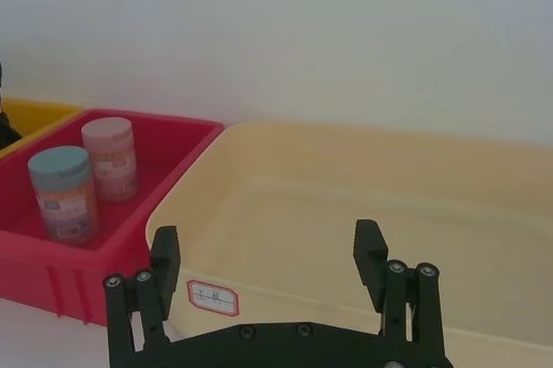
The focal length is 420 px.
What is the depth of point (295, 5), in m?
0.40
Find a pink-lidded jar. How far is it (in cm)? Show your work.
Location: (106, 136)
Edge pixels: (105, 117), (117, 201)
Size in the image = √((117 − 105)² + (201 − 117)²) = 85 px
True size ≈ 8.9 cm
Depth = focal length × true size / size in the image = 420 × 8.9 / 85 = 44.0 cm
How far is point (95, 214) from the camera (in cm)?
38.8
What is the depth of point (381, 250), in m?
0.16
